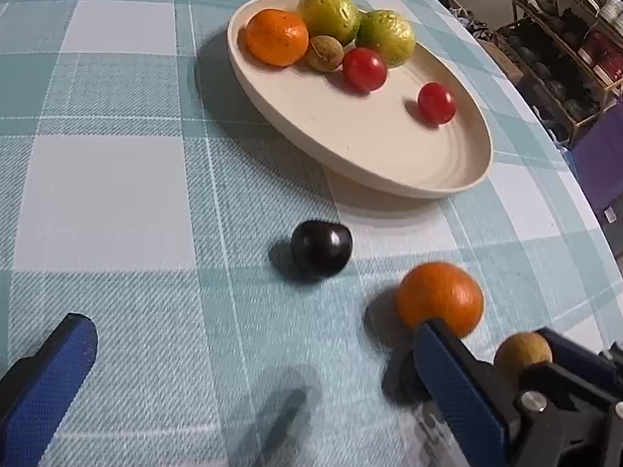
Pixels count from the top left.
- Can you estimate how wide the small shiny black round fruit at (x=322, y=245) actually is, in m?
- 0.025 m
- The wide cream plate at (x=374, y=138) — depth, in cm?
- Looks like 22.7 cm.
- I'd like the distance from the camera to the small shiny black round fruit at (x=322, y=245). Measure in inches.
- The depth is 6.0 in.
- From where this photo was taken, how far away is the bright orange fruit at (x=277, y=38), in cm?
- The camera is 21.8 cm from the bright orange fruit at (x=277, y=38).
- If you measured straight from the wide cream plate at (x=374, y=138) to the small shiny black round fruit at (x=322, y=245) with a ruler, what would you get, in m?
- About 0.105 m apart.
